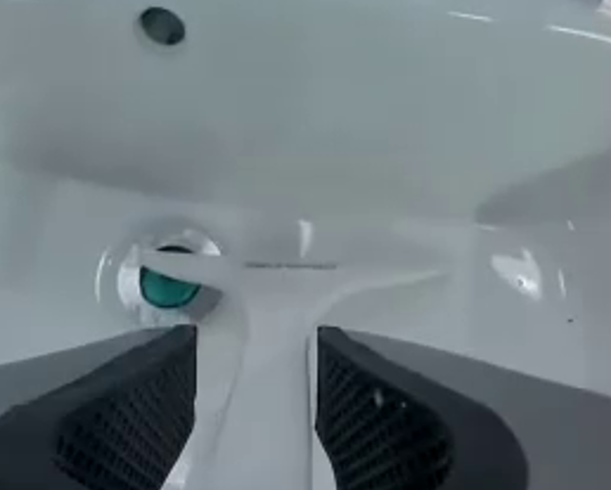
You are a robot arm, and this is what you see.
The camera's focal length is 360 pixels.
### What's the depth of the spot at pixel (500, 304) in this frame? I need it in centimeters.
18.6 centimeters

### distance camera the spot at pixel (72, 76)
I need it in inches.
5.3 inches

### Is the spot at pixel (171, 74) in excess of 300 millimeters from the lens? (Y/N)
N

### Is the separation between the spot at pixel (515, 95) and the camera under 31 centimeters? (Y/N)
Y

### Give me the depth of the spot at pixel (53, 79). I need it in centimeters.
13.6 centimeters

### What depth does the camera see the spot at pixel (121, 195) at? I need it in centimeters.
18.9 centimeters

